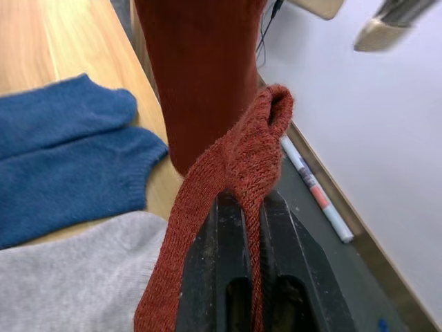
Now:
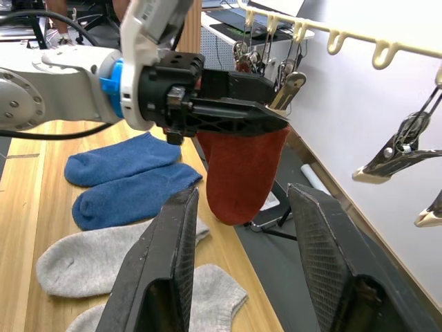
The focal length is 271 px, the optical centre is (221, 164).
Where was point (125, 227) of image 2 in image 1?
[39, 247]
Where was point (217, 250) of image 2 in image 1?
hidden
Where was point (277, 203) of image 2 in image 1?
hidden
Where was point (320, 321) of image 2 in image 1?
on the gripper
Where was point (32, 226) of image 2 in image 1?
out of view
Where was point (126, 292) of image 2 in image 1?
on the gripper
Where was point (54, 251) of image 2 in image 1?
out of view
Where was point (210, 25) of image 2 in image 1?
out of view
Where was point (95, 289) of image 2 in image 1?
out of view
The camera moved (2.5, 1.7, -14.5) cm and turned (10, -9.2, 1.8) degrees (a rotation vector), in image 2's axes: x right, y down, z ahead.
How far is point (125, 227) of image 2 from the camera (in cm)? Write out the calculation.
Same point in image 1: (39, 247)
Lens distortion: small
Without the rotation = (39, 247) rotated by (-10, 9.2, -1.8) degrees = (90, 297)
Shift in y = 297 - 227 = 70 px
Pixels from centre = 297 - 164 = 133 px
Depth = (focal length * move down - pixels from centre * move ahead) / shift = (271 * 1.7 - 133 * (-14.5)) / 70 = (460.7 - (-1928.5)) / 70 = 2389.2 / 70 = 34.1 cm
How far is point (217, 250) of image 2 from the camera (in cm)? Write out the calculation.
Same point in image 1: hidden, so can't triangulate
Estimated depth ≈ 33.8 cm
